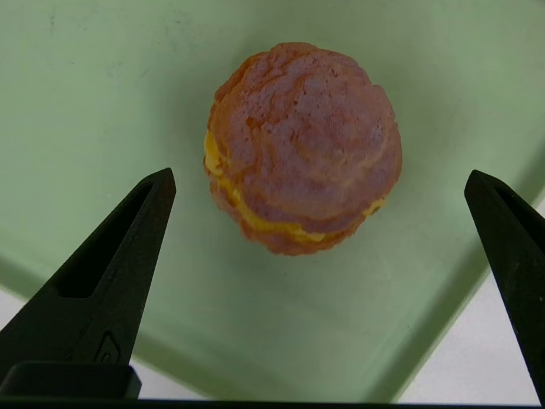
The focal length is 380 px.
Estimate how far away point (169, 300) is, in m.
0.19
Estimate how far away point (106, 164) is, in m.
0.18
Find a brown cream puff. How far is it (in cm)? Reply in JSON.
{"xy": [303, 145], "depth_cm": 11.1}
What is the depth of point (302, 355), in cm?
19.1
